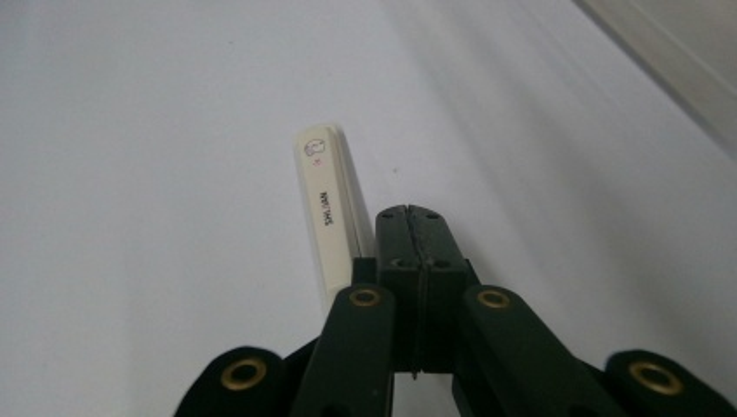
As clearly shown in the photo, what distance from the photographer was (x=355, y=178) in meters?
0.125

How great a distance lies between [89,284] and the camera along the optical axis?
0.416ft

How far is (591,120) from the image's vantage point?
4.68 inches

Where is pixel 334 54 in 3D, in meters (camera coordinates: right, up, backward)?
(-0.013, 0.061, -0.149)

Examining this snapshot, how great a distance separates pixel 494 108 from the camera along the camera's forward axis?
12.7 cm

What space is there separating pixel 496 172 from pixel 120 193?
13.4 cm

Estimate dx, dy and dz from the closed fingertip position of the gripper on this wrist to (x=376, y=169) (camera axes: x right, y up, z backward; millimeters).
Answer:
(-6, 19, -13)

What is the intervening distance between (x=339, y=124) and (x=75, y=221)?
0.340 ft

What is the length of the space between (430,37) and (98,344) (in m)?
0.155

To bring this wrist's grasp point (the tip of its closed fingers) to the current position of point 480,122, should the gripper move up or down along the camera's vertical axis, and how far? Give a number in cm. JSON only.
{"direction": "up", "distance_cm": 3.5}

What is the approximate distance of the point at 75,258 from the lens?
0.132m

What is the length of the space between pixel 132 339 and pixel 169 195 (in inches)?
1.94

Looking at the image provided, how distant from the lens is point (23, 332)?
124 mm

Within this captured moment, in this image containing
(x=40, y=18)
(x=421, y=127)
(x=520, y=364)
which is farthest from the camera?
(x=40, y=18)

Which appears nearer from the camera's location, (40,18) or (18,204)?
(18,204)

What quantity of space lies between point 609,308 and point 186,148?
14.7 centimetres

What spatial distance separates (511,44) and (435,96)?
35mm

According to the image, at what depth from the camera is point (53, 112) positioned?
16.4 cm

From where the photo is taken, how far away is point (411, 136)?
12.8 cm

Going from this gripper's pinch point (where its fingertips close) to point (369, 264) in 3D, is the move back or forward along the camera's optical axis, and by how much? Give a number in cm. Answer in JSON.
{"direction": "back", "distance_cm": 2.7}

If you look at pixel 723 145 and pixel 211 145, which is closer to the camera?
pixel 723 145

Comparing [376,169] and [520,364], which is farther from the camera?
[376,169]

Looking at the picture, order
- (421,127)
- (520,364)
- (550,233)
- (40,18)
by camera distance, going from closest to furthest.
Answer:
(520,364) → (550,233) → (421,127) → (40,18)

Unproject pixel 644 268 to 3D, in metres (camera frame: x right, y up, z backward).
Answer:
(0.073, -0.016, -0.100)

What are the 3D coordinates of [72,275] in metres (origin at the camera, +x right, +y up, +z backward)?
(-0.102, -0.023, -0.129)

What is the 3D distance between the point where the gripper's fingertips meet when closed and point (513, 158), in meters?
0.043

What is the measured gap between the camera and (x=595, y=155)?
0.374 feet
